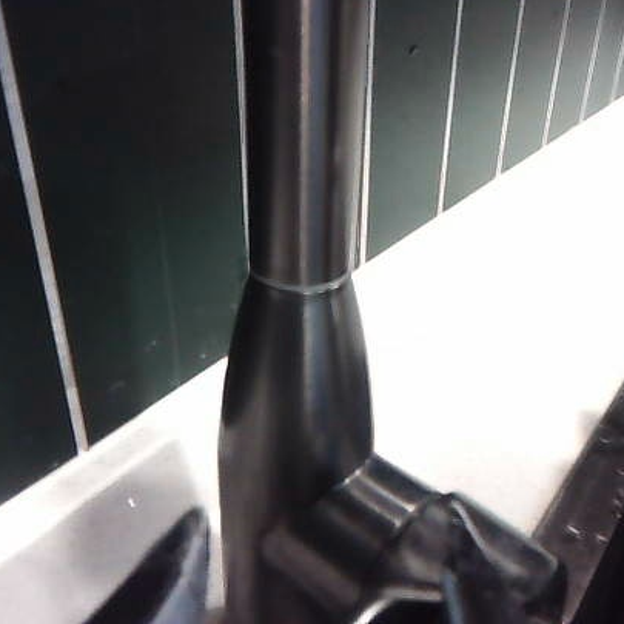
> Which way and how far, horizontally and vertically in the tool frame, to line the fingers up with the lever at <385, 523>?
Shift 0.3 in right and 2.4 in down.
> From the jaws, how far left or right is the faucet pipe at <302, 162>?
0.4 in left or so.
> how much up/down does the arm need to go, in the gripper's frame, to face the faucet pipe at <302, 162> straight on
1.0 in up in the wrist view.
